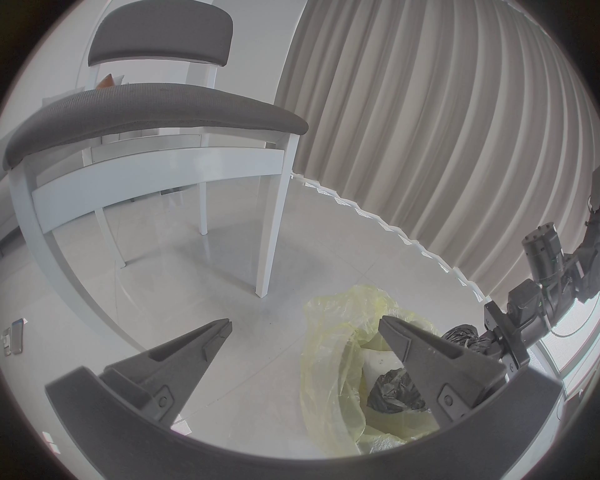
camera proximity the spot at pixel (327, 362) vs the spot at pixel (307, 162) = the spot at pixel (327, 362)
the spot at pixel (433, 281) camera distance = 756 mm
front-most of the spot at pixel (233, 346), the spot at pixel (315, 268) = the spot at pixel (233, 346)
